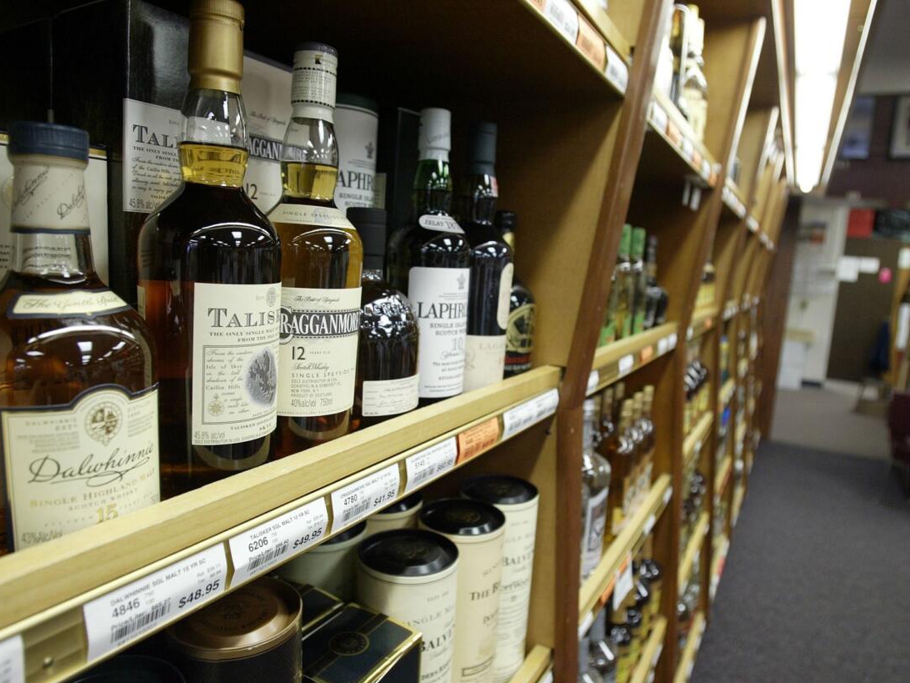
Question: What's the physical length of the price tag at pixel <153, 601>? Answer in cm. Leave out the unit.
Answer: 7.1

Question: How broad is the bottle label at pixel <79, 461>? Answer in cm. Leave out the unit.
Answer: 7.8

Question: How long is it, the bottle with white label at pixel <315, 267>? Answer in cm. Leave out the unit.
Answer: 25.1

Question: Along the viewing direction, how far away is the price tag at pixel <153, 601>? Answer in cm. Leave out the unit.
Answer: 35.3

Question: Next, the distance between the bottle with white label at pixel <315, 267> and the bottle label at pixel <79, 461>. Answer in cm. Leave out the unit.
Answer: 18.8

Question: length the bottle cap at pixel <47, 140> please
Answer in cm. Leave out the unit.
Answer: 3.6

Question: Need depth of the cylindrical whisky tin at pixel <356, 150> from the camera. Answer in cm. Leave out the unit.
Answer: 64.4

